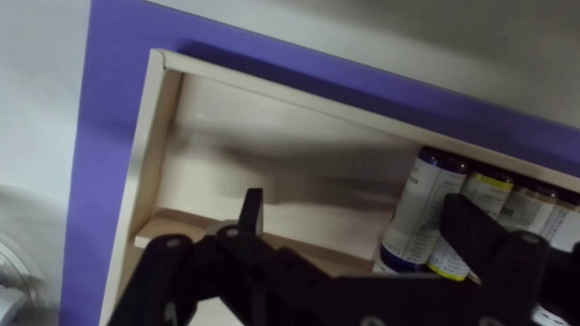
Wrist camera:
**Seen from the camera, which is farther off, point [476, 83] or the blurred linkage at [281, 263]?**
Point [476, 83] is more distant.

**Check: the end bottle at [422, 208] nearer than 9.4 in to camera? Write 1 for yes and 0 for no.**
1

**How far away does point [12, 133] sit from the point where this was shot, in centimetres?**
I'd estimate 16.9 cm.

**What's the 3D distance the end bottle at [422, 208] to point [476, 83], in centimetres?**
They're about 7.2 cm apart.

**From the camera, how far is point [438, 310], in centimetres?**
8.4 cm.

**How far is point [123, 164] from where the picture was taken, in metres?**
It's about 0.174 m away.

